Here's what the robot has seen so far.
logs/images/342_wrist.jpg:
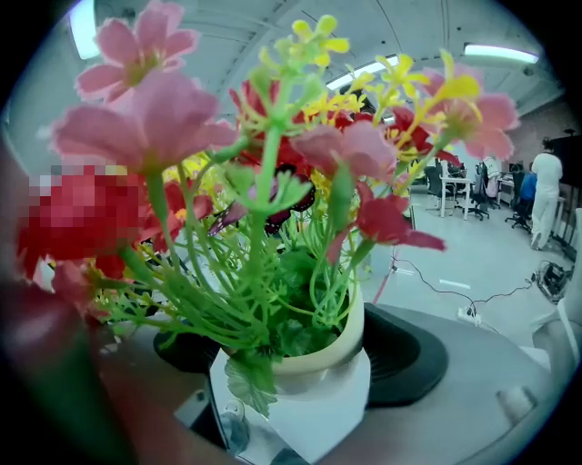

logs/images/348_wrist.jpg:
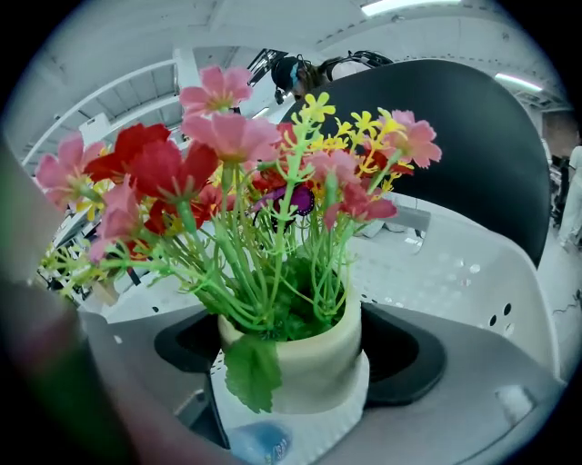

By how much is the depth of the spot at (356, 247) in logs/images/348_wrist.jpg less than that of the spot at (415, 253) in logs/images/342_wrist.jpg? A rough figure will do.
30 cm
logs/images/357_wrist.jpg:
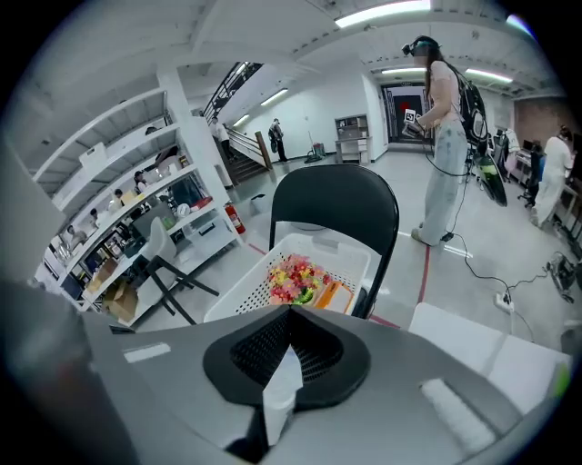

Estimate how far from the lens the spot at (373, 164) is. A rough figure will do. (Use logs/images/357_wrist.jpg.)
roughly 291 cm
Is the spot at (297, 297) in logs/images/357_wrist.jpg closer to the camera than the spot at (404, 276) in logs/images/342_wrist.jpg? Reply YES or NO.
YES
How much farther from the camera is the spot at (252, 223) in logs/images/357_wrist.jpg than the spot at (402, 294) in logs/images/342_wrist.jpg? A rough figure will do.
116 cm
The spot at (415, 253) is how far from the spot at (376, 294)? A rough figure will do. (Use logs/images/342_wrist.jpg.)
roughly 81 cm
